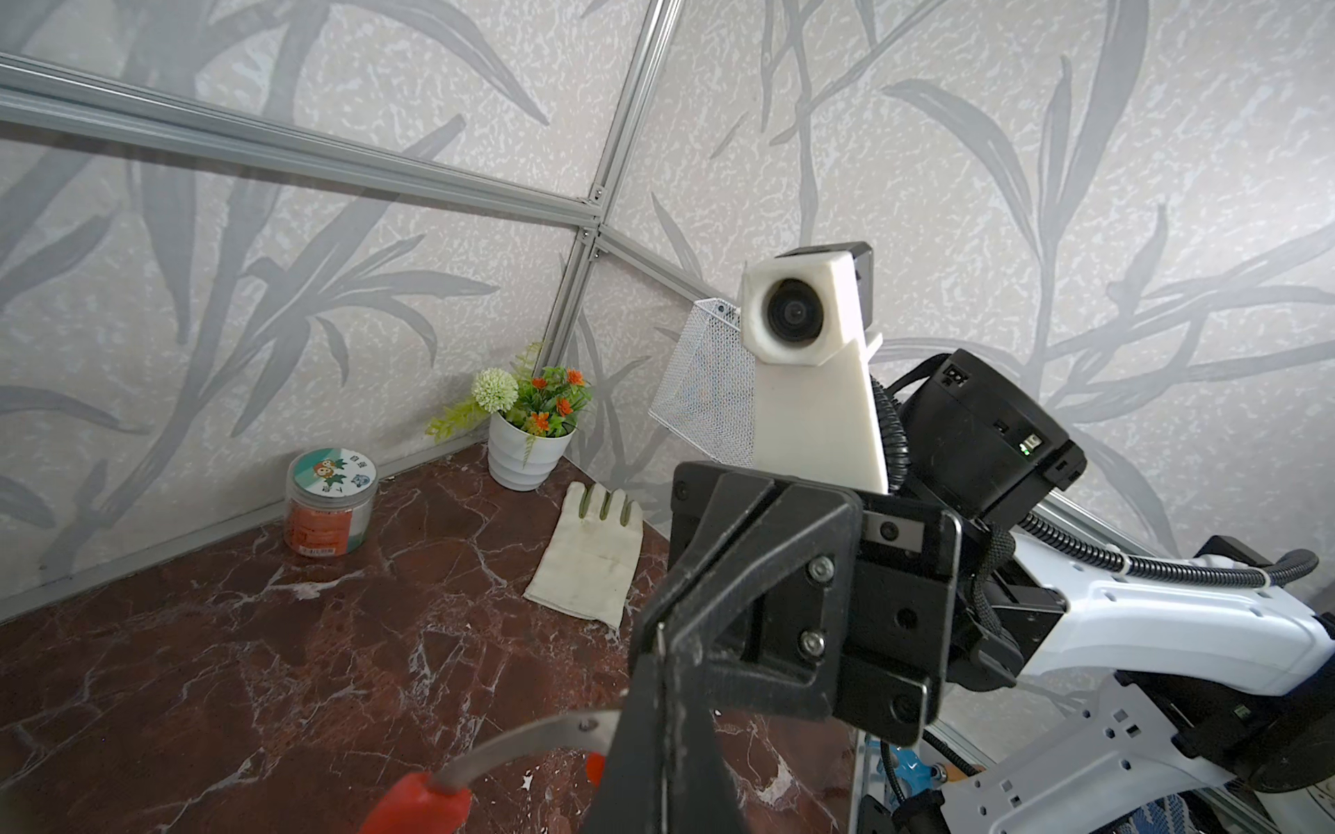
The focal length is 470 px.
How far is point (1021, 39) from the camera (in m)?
0.527
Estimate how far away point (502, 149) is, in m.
0.592
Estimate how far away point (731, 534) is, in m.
0.137
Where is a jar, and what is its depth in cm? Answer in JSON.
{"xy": [331, 476], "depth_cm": 51.0}
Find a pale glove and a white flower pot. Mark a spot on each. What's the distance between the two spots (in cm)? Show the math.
Pale glove: pixel (586, 571), depth: about 66.2 cm
White flower pot: pixel (521, 464), depth: about 70.1 cm
Difference in the image plane: about 17.2 cm
Depth difference = 70.1 - 66.2 = 3.9 cm
Total distance = sqrt(difference in the image plane^2 + depth difference^2) = sqrt(17.2^2 + 3.9^2) = 17.6 cm
